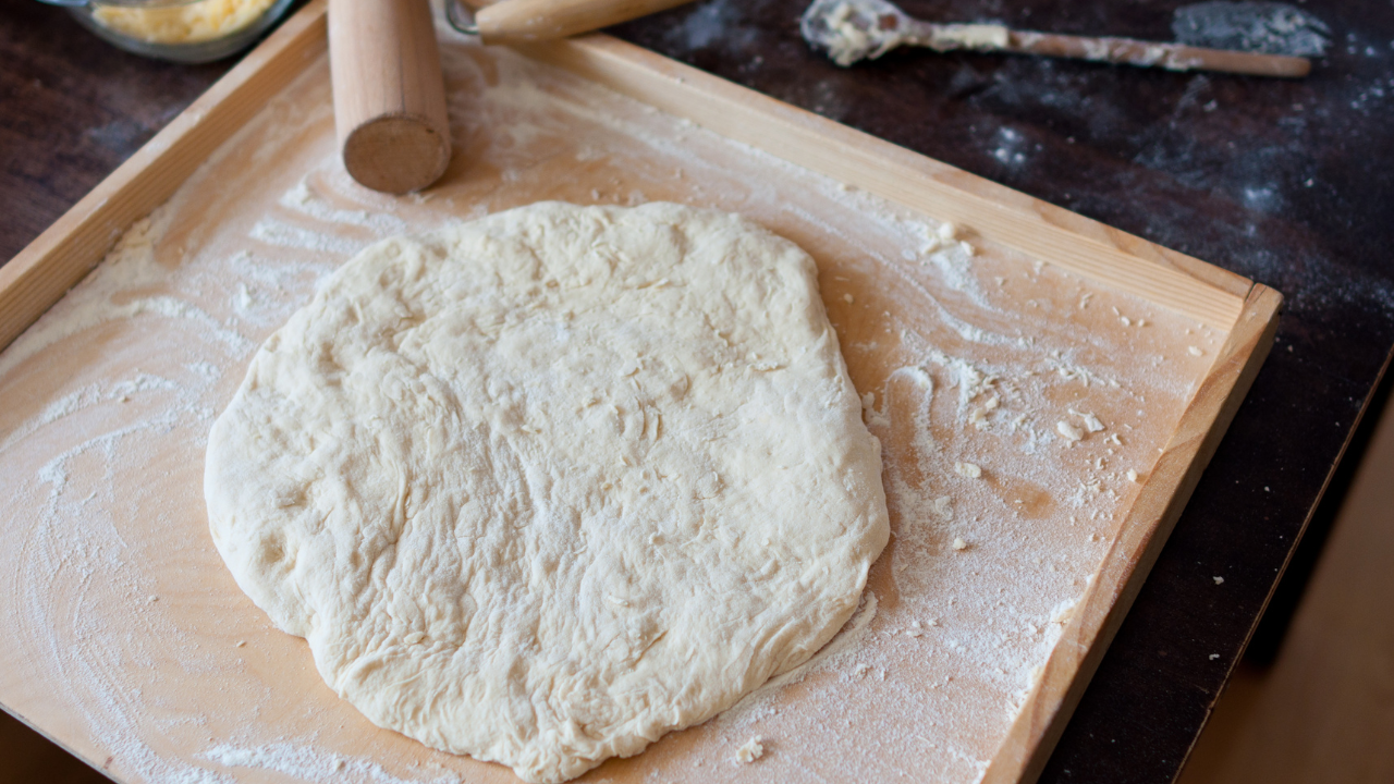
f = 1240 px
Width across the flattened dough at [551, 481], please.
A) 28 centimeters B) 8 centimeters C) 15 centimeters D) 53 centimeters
A) 28 centimeters
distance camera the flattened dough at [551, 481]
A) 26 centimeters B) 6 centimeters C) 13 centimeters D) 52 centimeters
D) 52 centimeters
